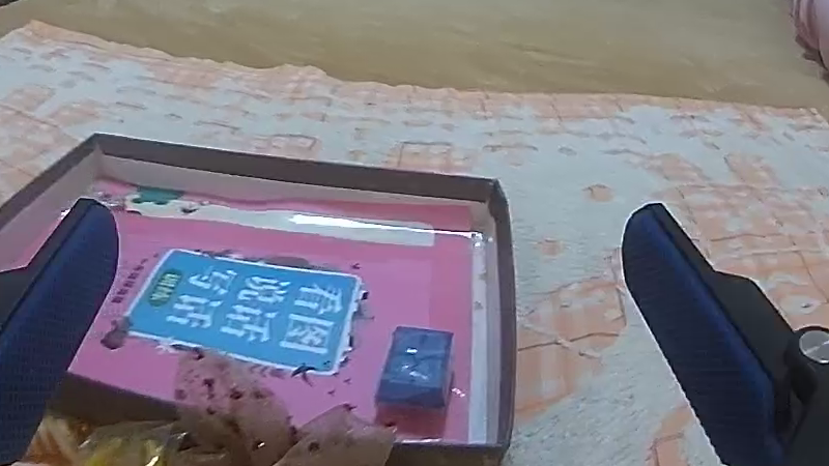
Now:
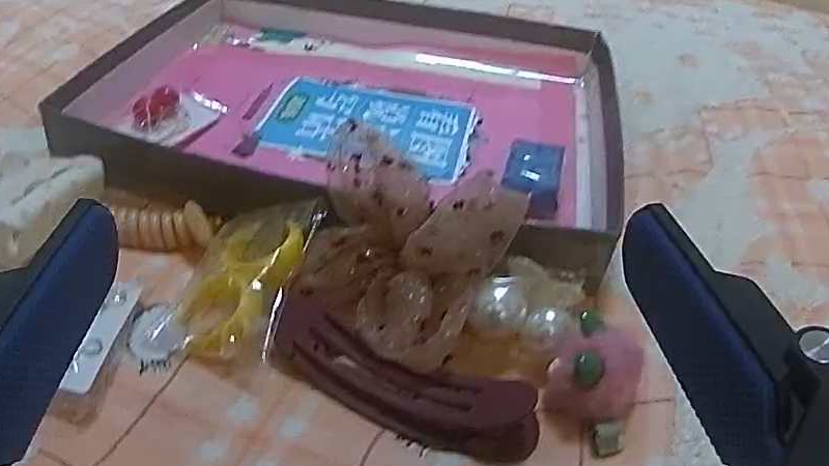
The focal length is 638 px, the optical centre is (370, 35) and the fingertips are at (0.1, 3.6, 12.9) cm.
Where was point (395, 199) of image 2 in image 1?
[251, 429]
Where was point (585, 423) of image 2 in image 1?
out of view
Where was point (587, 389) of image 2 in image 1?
out of view
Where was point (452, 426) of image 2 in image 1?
out of view
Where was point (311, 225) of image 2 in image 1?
[172, 445]
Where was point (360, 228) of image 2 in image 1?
[219, 456]
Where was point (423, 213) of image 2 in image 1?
[282, 446]
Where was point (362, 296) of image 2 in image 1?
out of view
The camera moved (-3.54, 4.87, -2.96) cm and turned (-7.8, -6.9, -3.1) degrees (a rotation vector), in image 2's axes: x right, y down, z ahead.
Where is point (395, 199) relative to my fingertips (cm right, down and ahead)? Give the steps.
In image 1: (251, 429)
Lens distortion: too large to triangulate
Estimated depth ~ 24.7 cm
Right of the camera ~ 1.0 cm
Down from the camera ~ 6.5 cm
From the fingertips = (right, down, depth) - fingertips = (1.0, 6.5, 24.7) - (0.1, 3.6, 12.9) = (0.9, 2.9, 11.8) cm
Between the fingers? no
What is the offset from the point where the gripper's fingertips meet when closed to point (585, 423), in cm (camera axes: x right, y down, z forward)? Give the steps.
In image 1: out of view, so can't triangulate
Estimated depth ~ 18.8 cm
Right of the camera ~ 7.7 cm
Down from the camera ~ 13.9 cm
From the fingertips = (right, down, depth) - fingertips = (7.7, 13.9, 18.8) - (0.1, 3.6, 12.9) = (7.6, 10.3, 5.9) cm
Between the fingers? no
